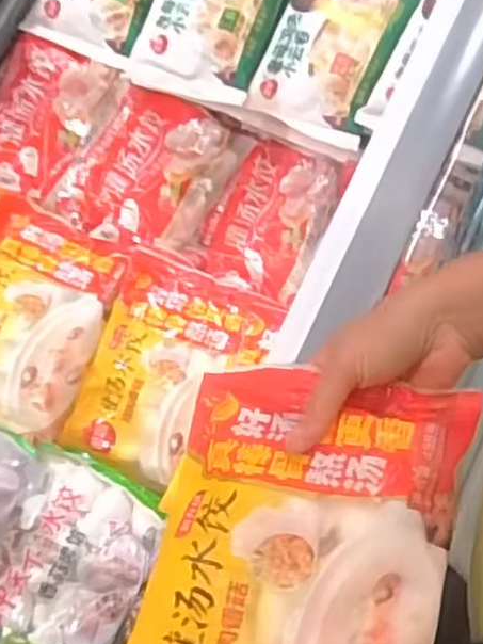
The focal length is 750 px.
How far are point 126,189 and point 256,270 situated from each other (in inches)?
7.65

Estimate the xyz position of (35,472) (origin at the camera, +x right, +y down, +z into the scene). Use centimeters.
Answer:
(-21.0, 15.8, 79.7)

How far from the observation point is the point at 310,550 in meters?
0.39

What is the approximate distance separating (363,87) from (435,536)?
650 mm

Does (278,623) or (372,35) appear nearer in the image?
(278,623)

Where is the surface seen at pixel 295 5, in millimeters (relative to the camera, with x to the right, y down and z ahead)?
(70, -385, 950)

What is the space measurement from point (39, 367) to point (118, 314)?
0.328 feet

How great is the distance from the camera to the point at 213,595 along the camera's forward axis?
1.318ft

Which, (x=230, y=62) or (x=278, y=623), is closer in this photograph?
(x=278, y=623)

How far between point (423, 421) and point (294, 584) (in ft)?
0.37

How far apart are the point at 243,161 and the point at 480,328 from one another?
24.72 inches

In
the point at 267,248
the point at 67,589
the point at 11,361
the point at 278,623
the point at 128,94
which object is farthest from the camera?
the point at 128,94

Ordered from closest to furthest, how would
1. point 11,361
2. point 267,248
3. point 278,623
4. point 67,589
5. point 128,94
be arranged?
point 278,623 < point 67,589 < point 11,361 < point 267,248 < point 128,94

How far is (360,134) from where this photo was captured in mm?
894

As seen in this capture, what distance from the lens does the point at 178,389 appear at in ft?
2.65

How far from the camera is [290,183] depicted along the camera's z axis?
0.95 m

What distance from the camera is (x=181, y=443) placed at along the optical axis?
0.80 metres

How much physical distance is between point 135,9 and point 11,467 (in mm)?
592

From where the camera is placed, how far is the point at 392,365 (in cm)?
40.5

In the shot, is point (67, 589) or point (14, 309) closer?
point (67, 589)

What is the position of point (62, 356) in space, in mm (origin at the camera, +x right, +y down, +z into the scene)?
(-188, 40, 830)

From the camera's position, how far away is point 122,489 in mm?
768

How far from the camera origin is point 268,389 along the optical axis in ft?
1.48
